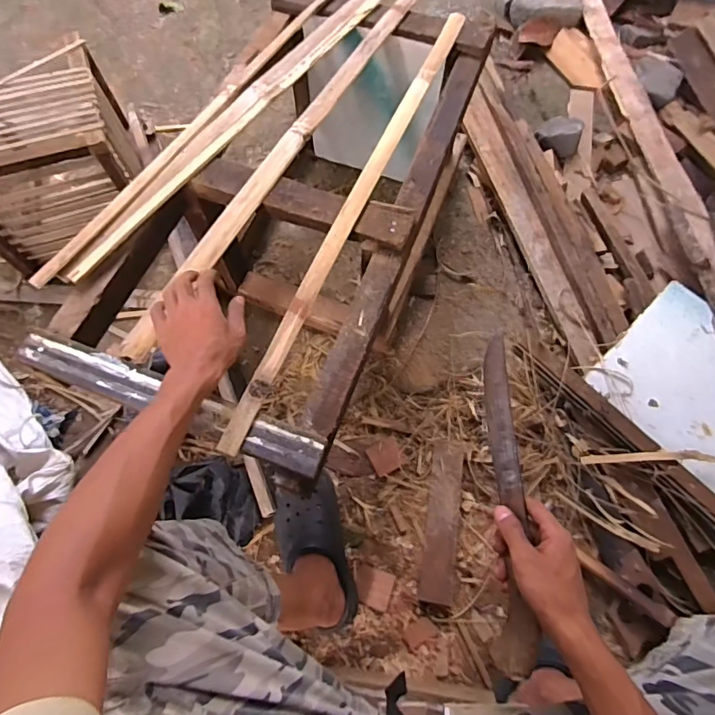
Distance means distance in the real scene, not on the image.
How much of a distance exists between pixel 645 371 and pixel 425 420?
426mm

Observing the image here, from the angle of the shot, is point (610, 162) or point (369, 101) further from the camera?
point (610, 162)

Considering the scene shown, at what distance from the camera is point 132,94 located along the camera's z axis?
1.28 m

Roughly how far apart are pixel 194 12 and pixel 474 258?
1126 millimetres

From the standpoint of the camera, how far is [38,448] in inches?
34.76

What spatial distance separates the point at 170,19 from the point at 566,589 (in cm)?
170.3

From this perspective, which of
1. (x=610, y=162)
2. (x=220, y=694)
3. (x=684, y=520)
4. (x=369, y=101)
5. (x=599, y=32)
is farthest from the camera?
(x=599, y=32)

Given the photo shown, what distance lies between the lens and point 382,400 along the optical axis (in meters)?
0.98

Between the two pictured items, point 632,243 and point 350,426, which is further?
point 632,243

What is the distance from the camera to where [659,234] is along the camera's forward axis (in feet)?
3.53

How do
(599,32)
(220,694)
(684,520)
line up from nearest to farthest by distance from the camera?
(220,694) < (684,520) < (599,32)

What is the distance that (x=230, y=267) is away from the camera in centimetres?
99.4

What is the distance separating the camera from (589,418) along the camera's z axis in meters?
0.89

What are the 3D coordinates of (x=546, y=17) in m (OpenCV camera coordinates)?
(0.508, -0.911, 1.289)

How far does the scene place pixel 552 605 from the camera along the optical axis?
446mm

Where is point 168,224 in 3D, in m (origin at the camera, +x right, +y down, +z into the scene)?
(-0.305, -0.215, 0.776)

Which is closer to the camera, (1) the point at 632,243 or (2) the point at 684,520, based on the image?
(2) the point at 684,520

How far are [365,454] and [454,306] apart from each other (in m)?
0.38

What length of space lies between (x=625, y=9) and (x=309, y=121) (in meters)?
1.25

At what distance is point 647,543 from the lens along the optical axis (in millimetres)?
815

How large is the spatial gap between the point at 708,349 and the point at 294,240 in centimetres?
86.5

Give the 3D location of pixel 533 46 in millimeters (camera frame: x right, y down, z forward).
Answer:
(476, -845, 1305)

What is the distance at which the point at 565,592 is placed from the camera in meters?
0.45
